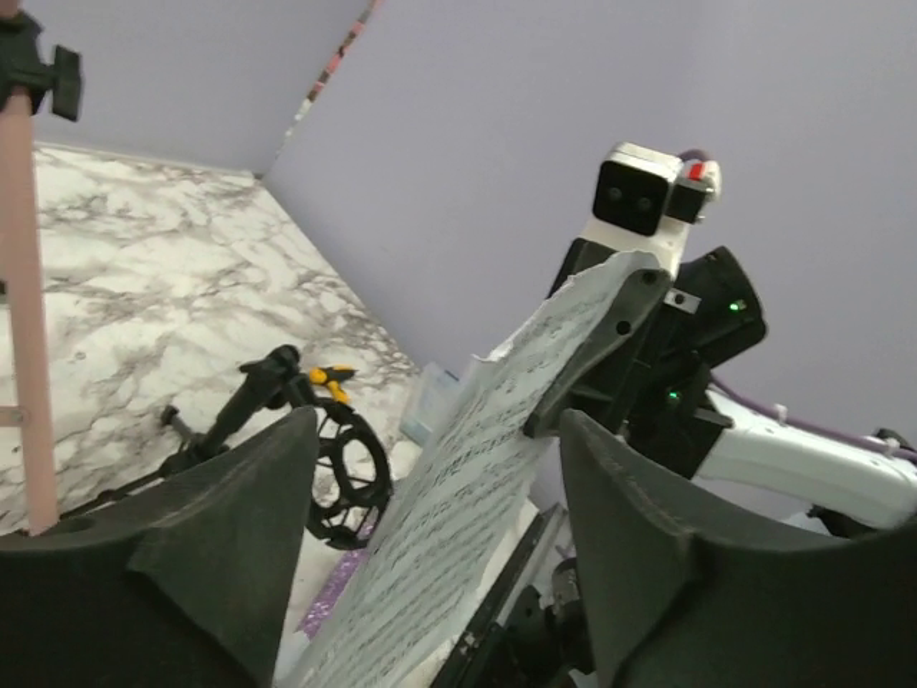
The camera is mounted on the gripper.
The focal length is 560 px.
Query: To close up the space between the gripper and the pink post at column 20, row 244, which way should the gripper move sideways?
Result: Left
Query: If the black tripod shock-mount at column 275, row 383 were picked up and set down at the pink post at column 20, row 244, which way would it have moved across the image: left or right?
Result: Left
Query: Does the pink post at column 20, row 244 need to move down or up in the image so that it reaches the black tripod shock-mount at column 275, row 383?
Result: Down
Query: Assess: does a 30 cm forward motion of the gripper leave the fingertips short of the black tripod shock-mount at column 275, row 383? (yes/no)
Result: No
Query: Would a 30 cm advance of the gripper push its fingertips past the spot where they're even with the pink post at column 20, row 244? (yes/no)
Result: Yes
